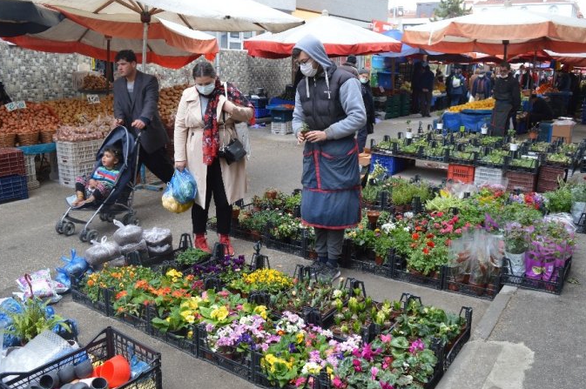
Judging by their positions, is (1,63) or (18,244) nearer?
(18,244)

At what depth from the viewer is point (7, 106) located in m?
8.47

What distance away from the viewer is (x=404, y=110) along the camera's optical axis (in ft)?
67.5

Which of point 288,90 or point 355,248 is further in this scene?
point 288,90

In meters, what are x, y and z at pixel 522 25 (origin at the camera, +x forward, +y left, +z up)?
(8.50, -3.52, 2.59)

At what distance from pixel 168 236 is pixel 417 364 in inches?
117

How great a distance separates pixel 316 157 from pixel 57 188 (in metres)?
5.43

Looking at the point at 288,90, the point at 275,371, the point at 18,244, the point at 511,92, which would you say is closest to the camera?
the point at 275,371

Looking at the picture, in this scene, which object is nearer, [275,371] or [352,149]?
[275,371]

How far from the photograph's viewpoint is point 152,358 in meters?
3.35

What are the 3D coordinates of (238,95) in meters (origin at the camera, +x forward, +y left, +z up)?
(5.48, 0.55, 0.99)

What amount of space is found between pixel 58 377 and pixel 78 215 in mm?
4523

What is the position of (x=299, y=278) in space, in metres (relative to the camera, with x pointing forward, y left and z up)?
(4.75, -0.05, -0.73)

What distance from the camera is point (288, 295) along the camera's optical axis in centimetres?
441

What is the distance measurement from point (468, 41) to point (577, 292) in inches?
328

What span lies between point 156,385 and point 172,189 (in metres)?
2.40

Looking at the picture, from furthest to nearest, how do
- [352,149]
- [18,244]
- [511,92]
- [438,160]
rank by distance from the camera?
[511,92], [438,160], [18,244], [352,149]

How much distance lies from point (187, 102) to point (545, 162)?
5626 millimetres

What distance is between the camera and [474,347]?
12.9ft

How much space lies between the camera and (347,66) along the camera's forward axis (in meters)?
8.36

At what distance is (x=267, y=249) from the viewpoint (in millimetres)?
6045

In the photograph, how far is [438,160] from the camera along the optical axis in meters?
8.82

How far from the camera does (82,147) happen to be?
8.32 meters
